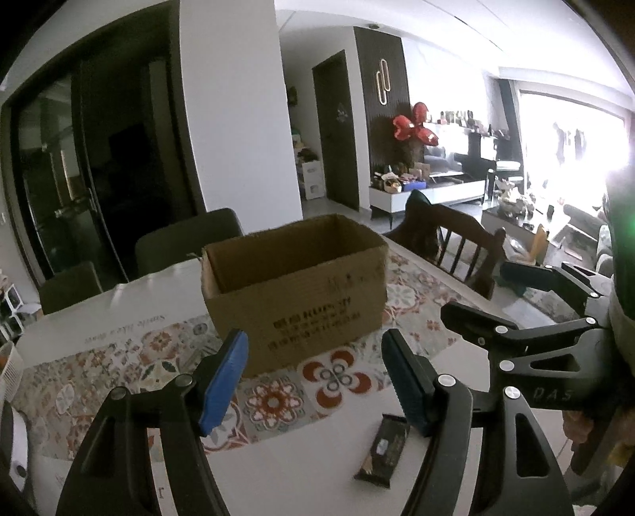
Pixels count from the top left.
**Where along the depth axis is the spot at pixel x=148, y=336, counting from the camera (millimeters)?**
Its depth is about 401 mm.

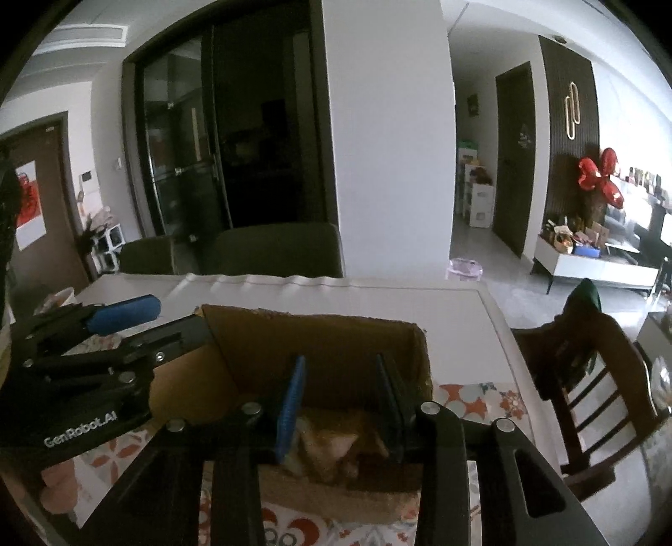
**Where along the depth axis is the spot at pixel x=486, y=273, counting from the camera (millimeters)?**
Its depth is about 2014 mm.

